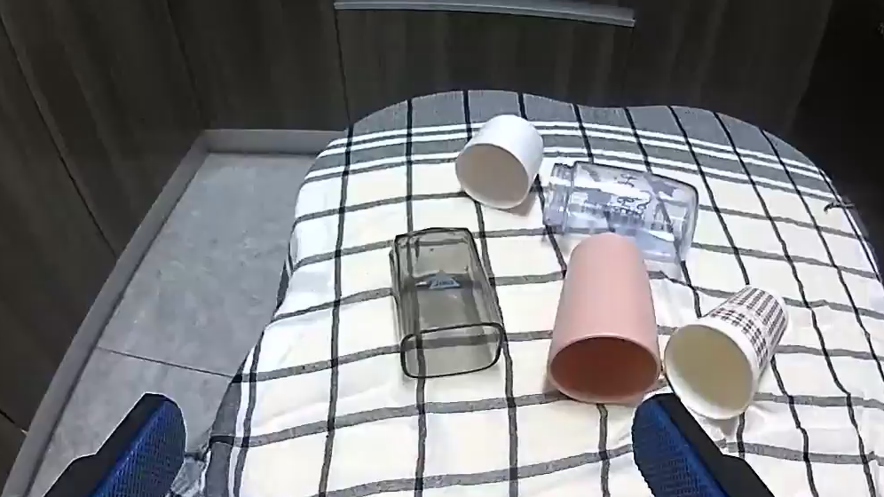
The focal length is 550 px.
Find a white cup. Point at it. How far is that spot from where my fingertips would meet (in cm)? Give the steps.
Where the fingertips would meet: pixel (406, 387), depth ≈ 13.1 cm
White cup: pixel (501, 160), depth ≈ 45.3 cm
Forward = object depth − fingertip depth = 45.3 − 13.1 = 32.2 cm
Right of the fingertips ≈ 7.9 cm
Down from the fingertips ≈ -10.6 cm
Distance = √(forward² + right² + down²) = √(32.2² + 7.9² + (-10.6)²) = 34.8 cm
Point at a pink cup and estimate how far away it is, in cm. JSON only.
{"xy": [603, 356], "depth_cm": 35.7}
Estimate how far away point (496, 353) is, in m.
0.38
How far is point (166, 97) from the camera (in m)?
1.12
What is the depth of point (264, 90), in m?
1.20
